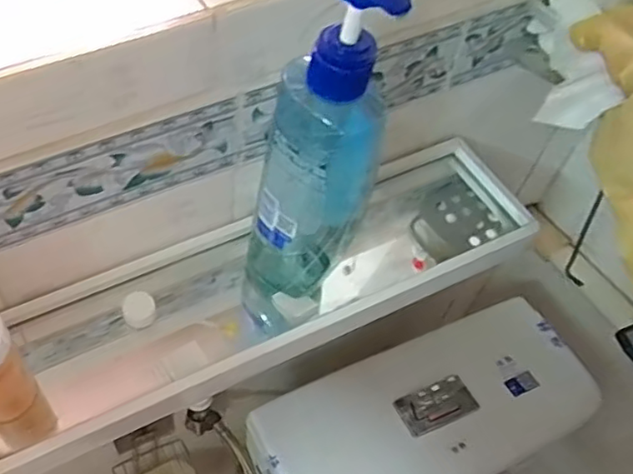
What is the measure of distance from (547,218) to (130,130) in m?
0.661

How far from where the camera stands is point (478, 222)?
0.734 meters

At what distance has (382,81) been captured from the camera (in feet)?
1.692

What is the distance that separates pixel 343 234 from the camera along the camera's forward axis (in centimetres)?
46.3

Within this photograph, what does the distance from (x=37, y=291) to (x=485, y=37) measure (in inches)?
16.65

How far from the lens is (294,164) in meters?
0.394

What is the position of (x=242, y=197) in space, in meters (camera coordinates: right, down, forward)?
(-0.066, -0.032, 0.516)

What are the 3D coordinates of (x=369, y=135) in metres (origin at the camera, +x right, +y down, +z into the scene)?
(0.029, -0.062, 0.399)

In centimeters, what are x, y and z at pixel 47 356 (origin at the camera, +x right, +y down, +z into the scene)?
(-26.6, 11.8, 56.2)

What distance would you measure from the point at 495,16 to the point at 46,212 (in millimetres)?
386

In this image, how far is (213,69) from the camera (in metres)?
0.405

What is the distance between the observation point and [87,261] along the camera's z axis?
478 millimetres

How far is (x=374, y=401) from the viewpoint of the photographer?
0.686m

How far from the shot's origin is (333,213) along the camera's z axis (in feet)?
1.515

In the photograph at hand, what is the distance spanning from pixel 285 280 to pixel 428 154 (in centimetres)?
23.7

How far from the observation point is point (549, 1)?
523 millimetres
